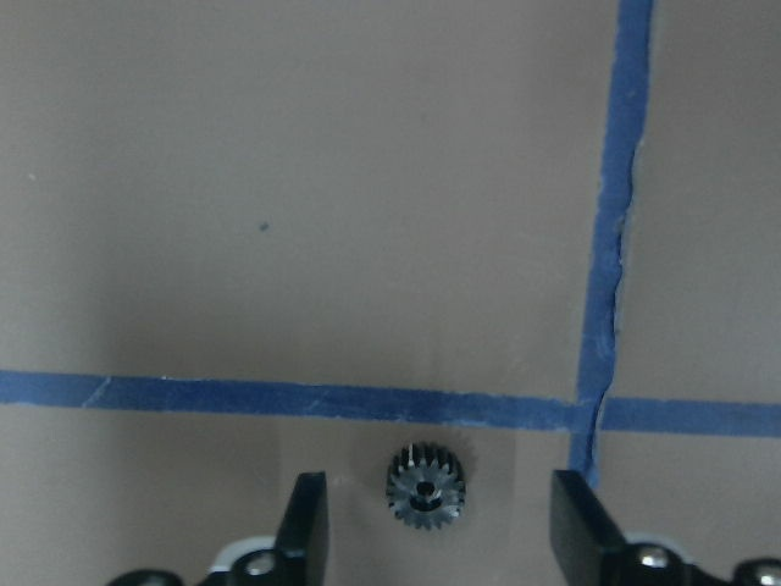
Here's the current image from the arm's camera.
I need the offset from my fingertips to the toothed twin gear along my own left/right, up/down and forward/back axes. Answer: 0.003 meters left, 0.003 meters up and 0.001 meters back to get there.
